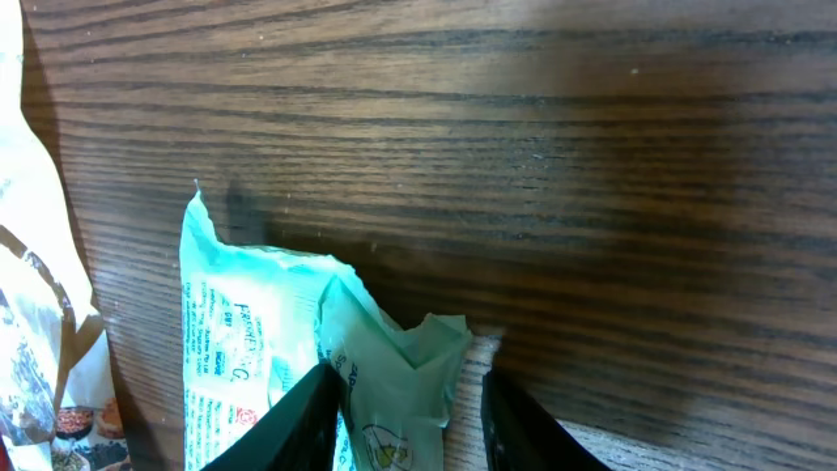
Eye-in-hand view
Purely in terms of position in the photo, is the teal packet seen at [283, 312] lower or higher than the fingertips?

higher

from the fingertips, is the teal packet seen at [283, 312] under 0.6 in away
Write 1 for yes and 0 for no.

0

